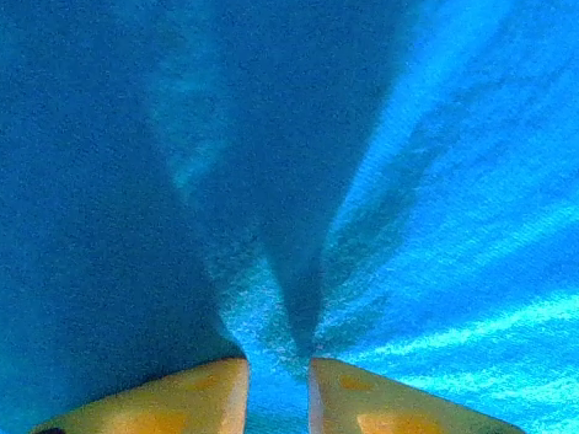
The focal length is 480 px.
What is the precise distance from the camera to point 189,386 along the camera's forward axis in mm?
77

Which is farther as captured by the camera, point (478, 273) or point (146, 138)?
point (478, 273)

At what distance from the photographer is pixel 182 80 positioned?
2.28 inches

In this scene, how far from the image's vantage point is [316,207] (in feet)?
0.241

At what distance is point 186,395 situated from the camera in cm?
7.4

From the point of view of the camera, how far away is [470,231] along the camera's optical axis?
84 mm

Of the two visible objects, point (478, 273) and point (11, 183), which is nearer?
point (11, 183)

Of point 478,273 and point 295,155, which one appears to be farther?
point 478,273

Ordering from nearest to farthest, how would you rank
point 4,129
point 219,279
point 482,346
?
1. point 4,129
2. point 219,279
3. point 482,346

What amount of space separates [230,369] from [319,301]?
0.76 inches

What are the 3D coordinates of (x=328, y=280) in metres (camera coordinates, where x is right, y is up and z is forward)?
(0.007, -0.011, 0.082)

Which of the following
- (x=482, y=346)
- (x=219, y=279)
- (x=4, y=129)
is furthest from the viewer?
(x=482, y=346)

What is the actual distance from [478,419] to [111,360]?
5.8 cm

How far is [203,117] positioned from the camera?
0.061 m

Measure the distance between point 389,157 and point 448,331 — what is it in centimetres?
4.6

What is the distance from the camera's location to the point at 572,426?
0.138m

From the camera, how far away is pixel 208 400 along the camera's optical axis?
7.2 centimetres

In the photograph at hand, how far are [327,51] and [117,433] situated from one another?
60 mm

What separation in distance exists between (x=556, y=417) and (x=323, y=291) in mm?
93

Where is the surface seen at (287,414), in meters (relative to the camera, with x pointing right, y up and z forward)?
(-0.001, -0.042, 0.102)

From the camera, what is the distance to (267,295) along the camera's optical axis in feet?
0.266

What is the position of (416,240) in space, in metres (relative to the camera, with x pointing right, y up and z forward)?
(0.021, -0.004, 0.082)

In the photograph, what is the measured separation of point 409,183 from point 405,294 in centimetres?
2.4
